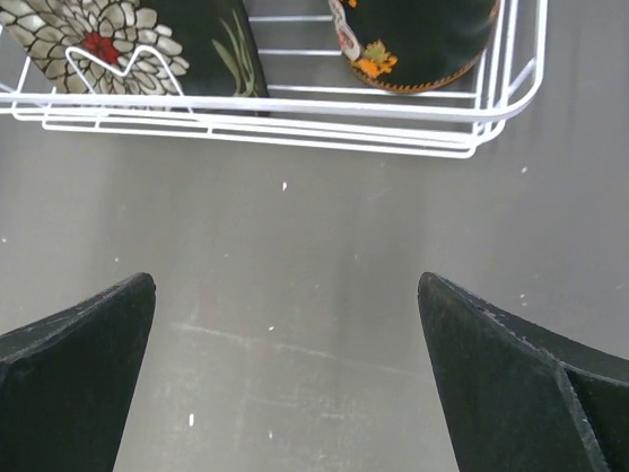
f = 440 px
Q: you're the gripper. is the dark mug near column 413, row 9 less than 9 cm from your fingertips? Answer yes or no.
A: No
